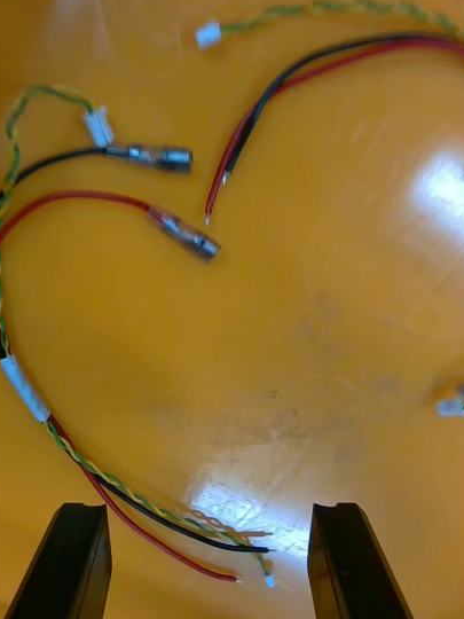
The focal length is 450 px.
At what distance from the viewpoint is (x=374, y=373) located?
0.150 m

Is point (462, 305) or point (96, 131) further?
point (462, 305)

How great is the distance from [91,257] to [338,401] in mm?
92

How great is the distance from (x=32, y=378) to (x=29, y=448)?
2.7cm

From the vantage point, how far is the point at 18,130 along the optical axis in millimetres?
116

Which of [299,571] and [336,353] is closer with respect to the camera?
[336,353]

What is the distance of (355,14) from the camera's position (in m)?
0.114

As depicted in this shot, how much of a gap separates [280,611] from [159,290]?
0.471ft

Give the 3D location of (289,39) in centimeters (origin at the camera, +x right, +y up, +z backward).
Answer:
(1.5, 6.9, -11.4)

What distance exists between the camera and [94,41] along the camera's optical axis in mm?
110

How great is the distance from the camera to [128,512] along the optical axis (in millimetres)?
162

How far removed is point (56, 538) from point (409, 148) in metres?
0.129

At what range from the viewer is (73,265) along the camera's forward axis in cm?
13.0

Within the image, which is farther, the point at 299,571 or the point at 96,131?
the point at 299,571

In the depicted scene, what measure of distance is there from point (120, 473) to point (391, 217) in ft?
0.398

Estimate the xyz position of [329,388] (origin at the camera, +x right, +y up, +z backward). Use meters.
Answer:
(0.032, -0.026, -0.151)

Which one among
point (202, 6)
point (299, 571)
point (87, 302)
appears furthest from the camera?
point (299, 571)

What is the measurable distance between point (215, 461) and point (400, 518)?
0.247 feet

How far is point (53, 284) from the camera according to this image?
5.16 inches

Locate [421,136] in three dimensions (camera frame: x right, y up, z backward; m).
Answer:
(0.052, 0.048, -0.126)

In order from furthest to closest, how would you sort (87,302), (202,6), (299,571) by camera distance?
(299,571) → (87,302) → (202,6)

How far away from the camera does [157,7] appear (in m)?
0.109

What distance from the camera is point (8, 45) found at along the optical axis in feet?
0.358
